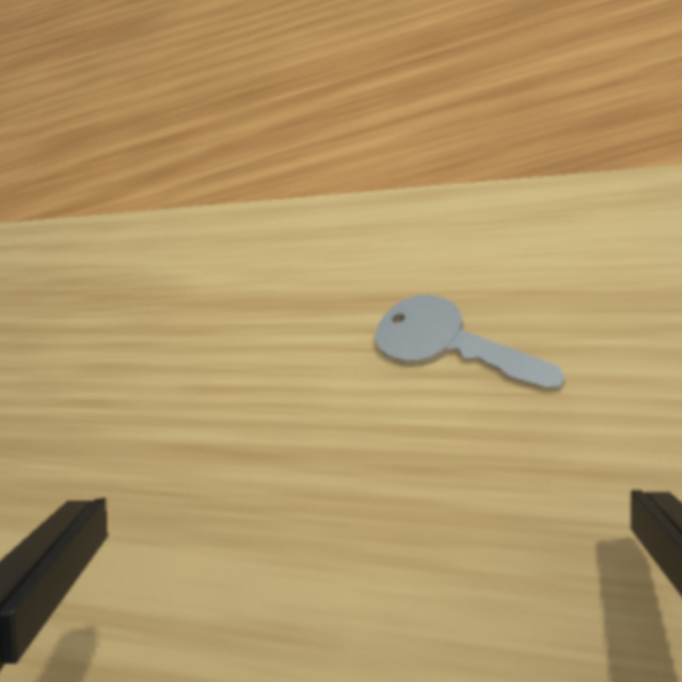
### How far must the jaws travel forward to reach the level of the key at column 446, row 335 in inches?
In the gripper's forward direction, the gap from the tips to the key at column 446, row 335 measures 2.5 inches.

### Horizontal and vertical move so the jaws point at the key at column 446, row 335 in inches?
Pointing the fingers straight at the key at column 446, row 335 calls for a shift of 0.8 inches to the right and 0.8 inches up.

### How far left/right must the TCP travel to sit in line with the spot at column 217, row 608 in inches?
The arm's lateral step to align the jaws with the spot at column 217, row 608 is 1.3 inches to the left.

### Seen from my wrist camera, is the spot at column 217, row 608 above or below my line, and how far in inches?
The tool-frame vertical offset from the gripper line to the spot at column 217, row 608 comes out to 1.3 inches down.

